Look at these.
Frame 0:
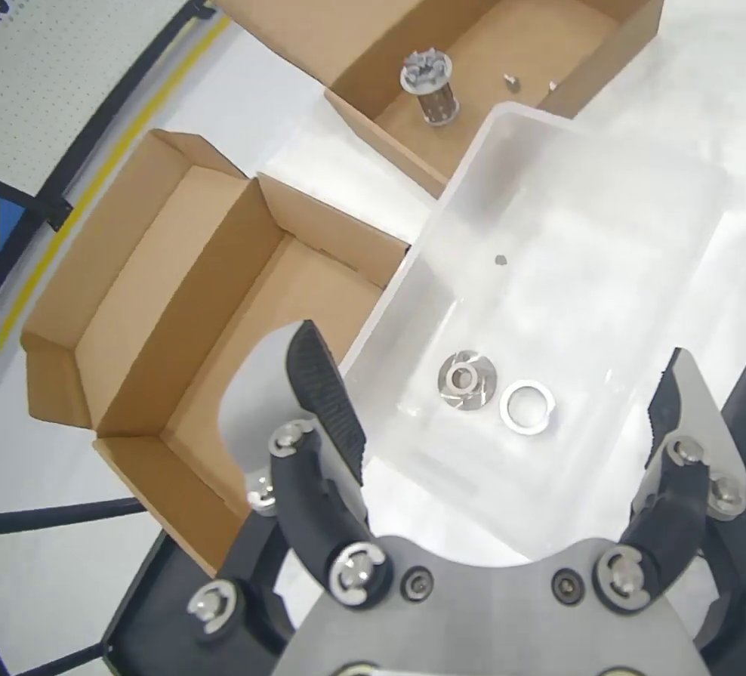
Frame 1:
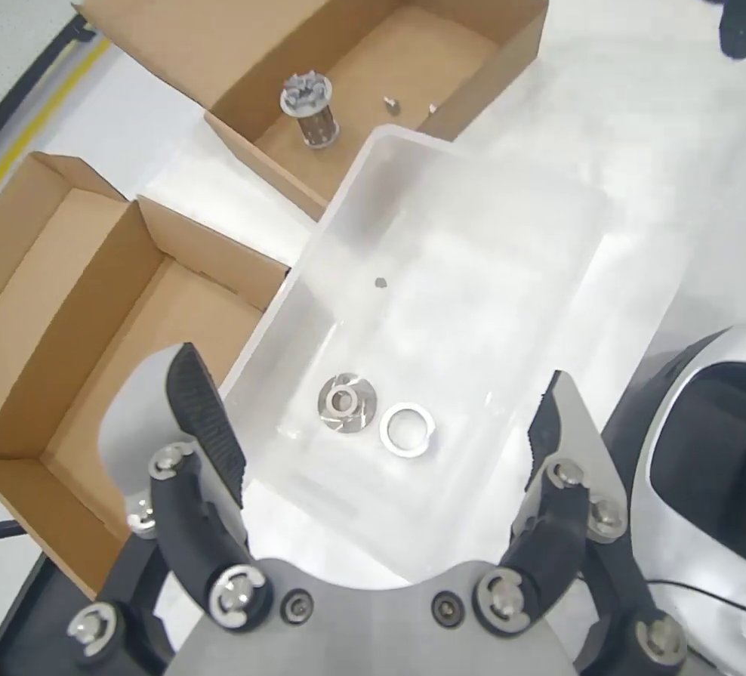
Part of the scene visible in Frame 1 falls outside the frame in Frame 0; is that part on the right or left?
Right
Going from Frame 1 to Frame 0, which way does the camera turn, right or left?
Left
